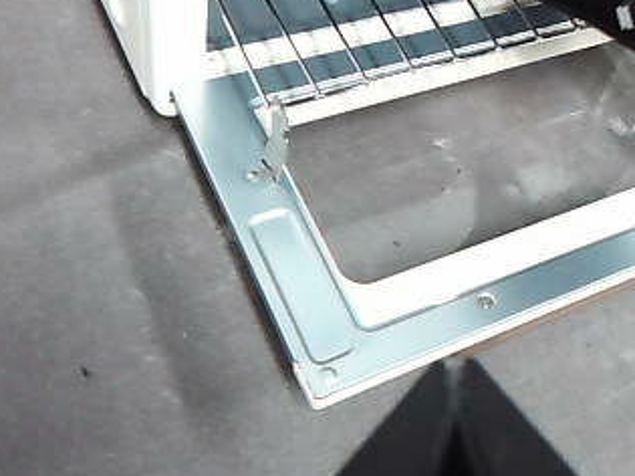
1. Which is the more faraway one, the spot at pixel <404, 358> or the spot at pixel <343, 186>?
the spot at pixel <343, 186>
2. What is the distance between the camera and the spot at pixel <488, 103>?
498 mm
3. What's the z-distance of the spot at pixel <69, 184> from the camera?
441 mm
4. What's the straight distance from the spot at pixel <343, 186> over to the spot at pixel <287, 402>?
115 mm
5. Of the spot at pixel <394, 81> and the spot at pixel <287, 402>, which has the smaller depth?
the spot at pixel <287, 402>
